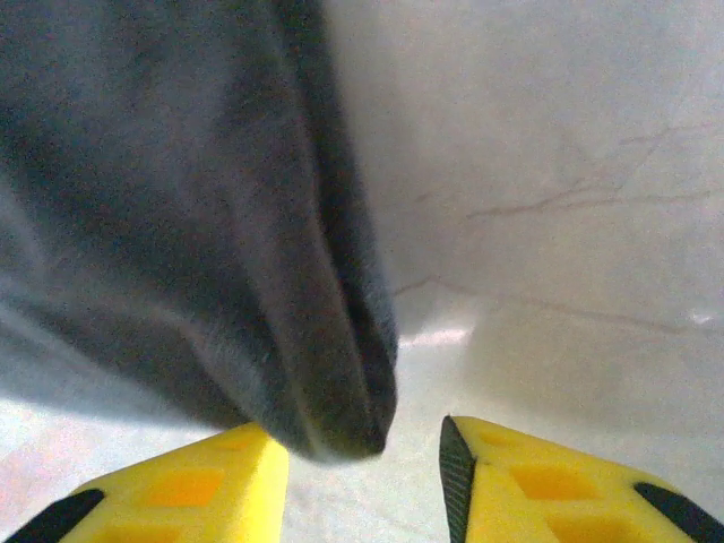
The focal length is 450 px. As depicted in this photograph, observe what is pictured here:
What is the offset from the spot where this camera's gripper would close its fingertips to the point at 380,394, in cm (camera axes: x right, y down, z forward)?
(0.4, -0.6, 1.2)

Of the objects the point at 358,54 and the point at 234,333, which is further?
the point at 234,333

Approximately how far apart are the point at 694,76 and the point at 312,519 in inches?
6.00

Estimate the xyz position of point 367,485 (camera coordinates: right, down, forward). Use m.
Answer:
(0.003, 0.062, 0.129)

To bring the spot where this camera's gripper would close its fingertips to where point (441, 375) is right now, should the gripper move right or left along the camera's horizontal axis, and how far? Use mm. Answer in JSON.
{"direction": "right", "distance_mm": 18}

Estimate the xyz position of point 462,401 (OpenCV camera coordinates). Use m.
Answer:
(0.024, 0.030, 0.103)

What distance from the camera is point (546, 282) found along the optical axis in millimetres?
84

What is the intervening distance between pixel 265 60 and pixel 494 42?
1.63 inches

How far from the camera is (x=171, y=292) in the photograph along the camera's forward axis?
11.2 centimetres

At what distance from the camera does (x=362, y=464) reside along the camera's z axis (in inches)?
4.94

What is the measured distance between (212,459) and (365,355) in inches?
1.60

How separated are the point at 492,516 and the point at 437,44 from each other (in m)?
0.073

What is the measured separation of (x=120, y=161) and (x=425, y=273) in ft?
0.249

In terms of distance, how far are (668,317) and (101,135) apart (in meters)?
0.124

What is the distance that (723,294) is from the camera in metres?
0.074

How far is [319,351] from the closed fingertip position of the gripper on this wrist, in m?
0.021

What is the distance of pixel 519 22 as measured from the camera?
0.068 m

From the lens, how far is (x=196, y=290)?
4.30 inches

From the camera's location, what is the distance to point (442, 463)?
9.2 centimetres

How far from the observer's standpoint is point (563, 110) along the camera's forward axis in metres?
0.071

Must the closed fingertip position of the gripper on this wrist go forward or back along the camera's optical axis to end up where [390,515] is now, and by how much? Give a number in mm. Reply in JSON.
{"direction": "forward", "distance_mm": 38}

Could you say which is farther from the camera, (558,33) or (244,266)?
(244,266)

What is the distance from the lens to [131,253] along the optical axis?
112 millimetres

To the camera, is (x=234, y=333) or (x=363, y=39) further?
(x=234, y=333)

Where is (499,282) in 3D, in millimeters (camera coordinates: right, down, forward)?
(28, 2, 87)
